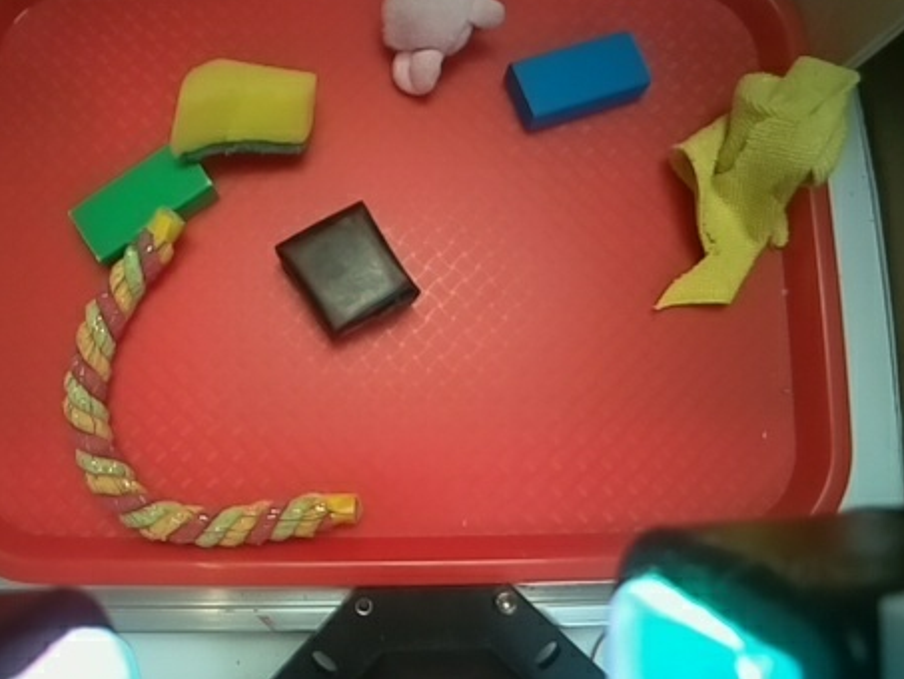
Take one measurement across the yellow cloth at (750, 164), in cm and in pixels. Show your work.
Actual size ≈ 13.1 cm
Endpoints: (660, 309), (817, 58)
Apparent size = sqrt((817 - 660)^2 + (309 - 58)^2) = 296 px
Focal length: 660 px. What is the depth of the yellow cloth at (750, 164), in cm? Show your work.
Distance from the camera = focal length * actual size / apparent size = 660 * 13.1 / 296 = 29.2 cm
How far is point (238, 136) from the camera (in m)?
0.30
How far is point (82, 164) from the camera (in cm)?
31.8
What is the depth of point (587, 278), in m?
0.32
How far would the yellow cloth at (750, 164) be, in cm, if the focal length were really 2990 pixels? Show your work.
Distance from the camera = focal length * actual size / apparent size = 2990 * 13.1 / 296 = 132.3 cm
